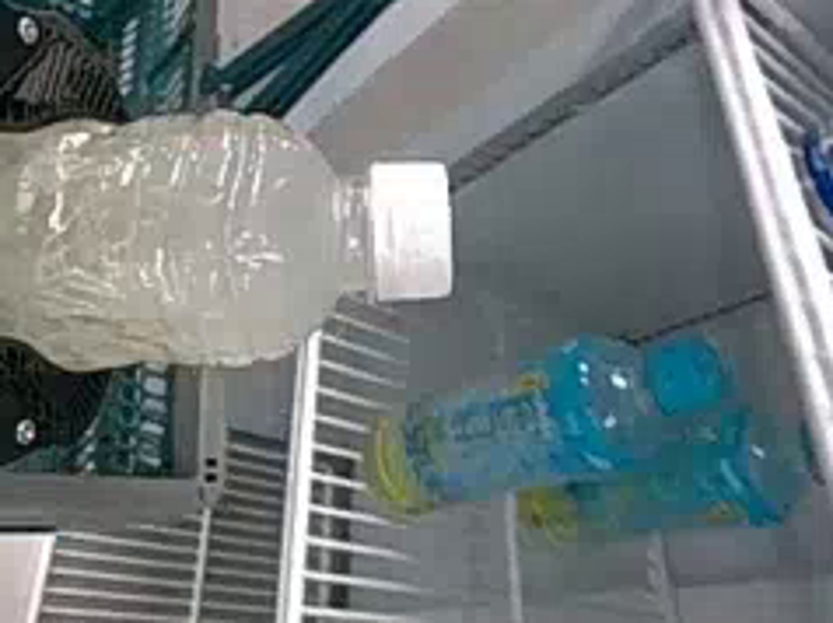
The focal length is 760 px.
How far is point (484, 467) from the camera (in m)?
0.385
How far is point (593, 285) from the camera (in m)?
0.563
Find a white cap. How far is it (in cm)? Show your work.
Position in the image: (407, 183)
Edges: (409, 162), (409, 299)
Size in pixels = 299 − 162 = 137 px
Actual size ≈ 2.9 cm
Depth = focal length × actual size ÷ size in pixels = 760 × 2.9 ÷ 137 = 16.1 cm
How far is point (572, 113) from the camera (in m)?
0.397
